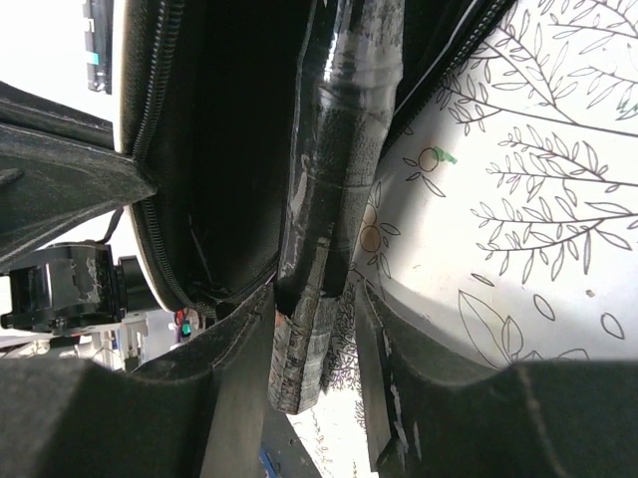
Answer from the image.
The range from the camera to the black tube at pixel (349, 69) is nine centimetres.
